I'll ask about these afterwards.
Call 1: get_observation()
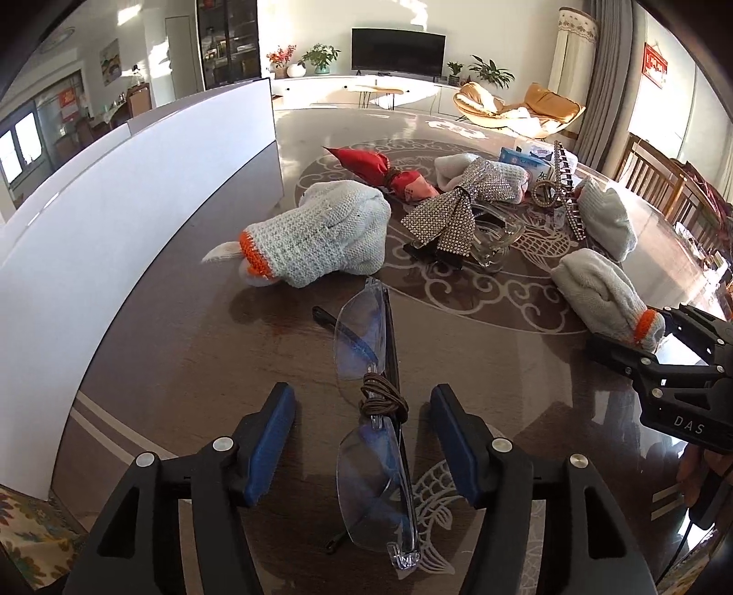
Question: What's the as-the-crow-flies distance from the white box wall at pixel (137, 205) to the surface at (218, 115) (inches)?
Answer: 5 inches

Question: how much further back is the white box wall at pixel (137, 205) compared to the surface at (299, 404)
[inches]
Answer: 1 inch

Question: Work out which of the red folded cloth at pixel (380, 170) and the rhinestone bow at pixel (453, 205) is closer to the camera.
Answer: The rhinestone bow

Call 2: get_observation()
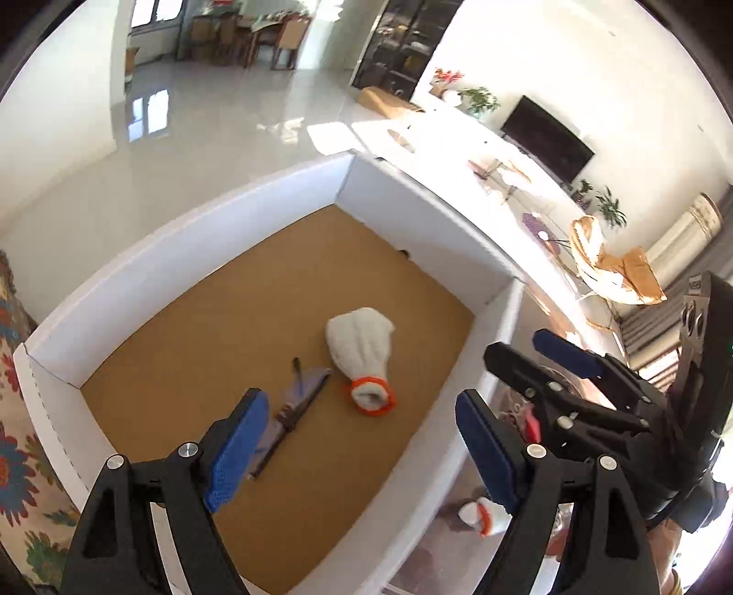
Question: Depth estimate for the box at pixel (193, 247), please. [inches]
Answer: 10 inches

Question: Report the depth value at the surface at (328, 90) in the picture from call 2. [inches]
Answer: 94 inches

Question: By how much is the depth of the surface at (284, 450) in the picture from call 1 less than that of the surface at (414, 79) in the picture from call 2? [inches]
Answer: 78 inches

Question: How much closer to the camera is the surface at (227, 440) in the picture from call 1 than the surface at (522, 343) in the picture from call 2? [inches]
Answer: 13 inches

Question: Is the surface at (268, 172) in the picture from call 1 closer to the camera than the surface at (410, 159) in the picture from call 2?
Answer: Yes

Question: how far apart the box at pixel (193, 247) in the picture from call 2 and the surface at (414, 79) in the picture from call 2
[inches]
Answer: 122 inches

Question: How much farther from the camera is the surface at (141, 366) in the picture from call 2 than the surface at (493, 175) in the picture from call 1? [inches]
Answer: 2 inches

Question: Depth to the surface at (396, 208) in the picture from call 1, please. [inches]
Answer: 9 inches

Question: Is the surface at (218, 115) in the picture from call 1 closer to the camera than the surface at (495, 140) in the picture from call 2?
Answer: Yes

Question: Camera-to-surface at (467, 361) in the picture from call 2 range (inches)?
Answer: 12 inches

